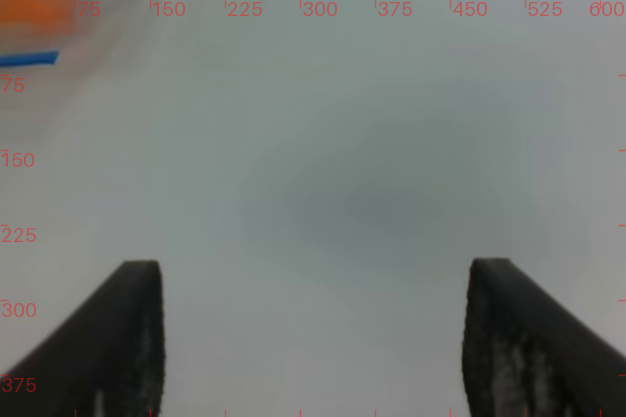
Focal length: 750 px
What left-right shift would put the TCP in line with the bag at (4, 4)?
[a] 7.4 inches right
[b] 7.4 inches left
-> b
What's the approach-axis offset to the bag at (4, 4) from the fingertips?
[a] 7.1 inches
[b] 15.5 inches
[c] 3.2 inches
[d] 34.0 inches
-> b
